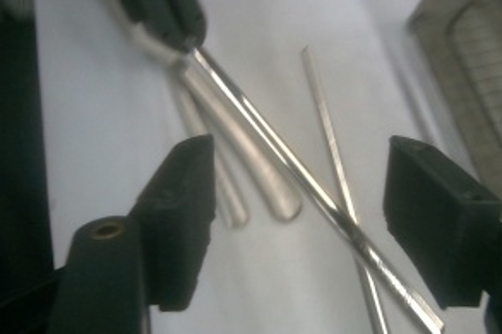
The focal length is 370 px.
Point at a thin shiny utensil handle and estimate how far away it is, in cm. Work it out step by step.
Location: (276, 185)
Endpoints: (192, 65), (295, 216)
Span in pixels = sqrt((295 - 192)**2 + (216 - 65)**2) = 183 px
Real span ~ 11.3 cm
Distance = focal length * real span / span in pixels = 370 * 11.3 / 183 = 22.8 cm
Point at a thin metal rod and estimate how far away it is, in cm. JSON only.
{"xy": [379, 322], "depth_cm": 19.3}
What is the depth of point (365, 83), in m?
0.243
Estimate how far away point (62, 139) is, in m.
0.210
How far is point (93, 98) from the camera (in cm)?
22.1
